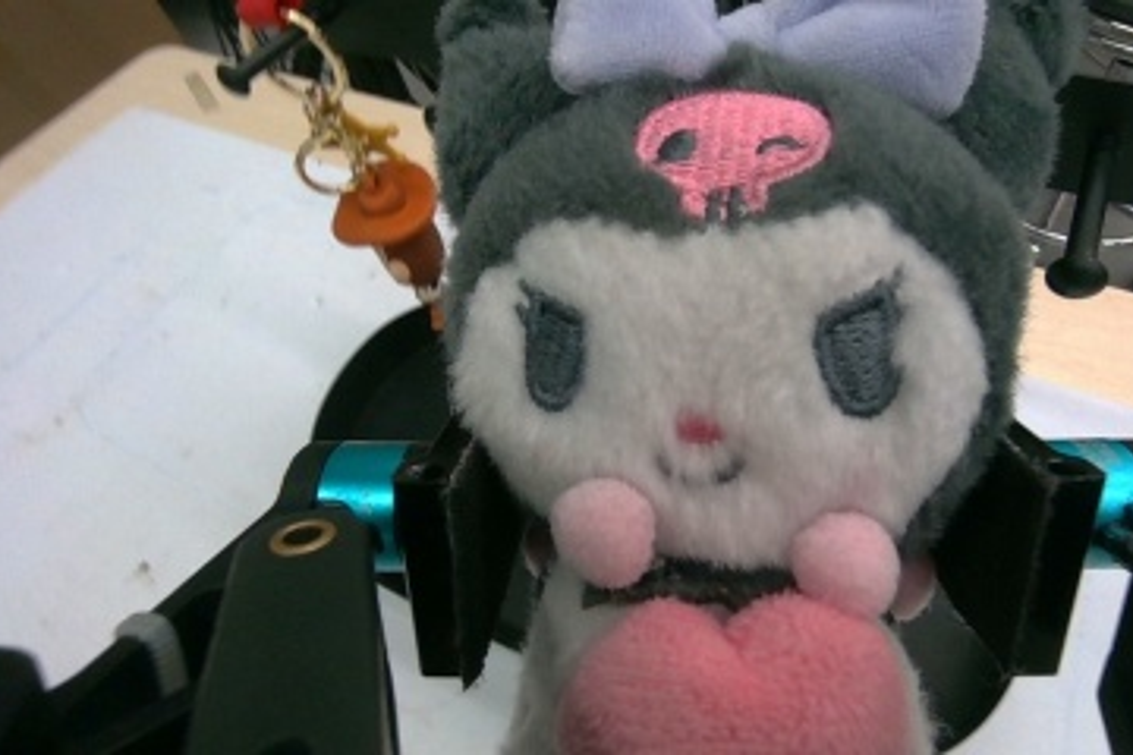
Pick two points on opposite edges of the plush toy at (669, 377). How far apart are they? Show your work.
True size: about 5.2 cm
Edges: (451, 377), (1011, 377)
Apparent size = 1011 - 451 = 560 px
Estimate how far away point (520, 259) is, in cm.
6.0
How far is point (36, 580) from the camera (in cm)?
31.1
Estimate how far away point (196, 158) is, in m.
0.466
